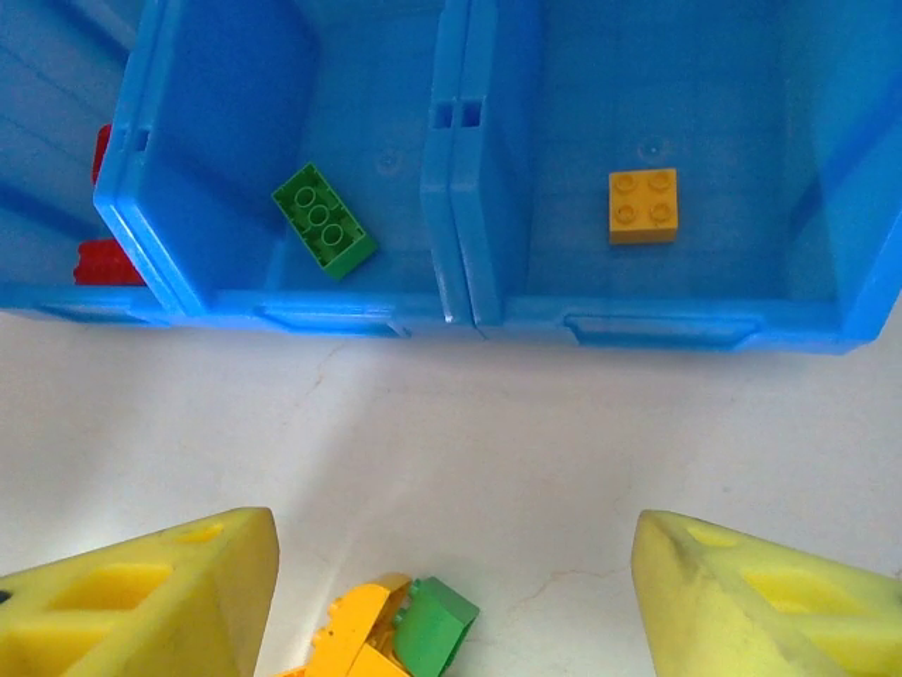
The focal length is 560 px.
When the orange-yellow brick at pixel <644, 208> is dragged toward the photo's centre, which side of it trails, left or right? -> right
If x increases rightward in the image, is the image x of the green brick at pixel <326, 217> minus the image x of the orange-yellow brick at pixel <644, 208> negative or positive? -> negative
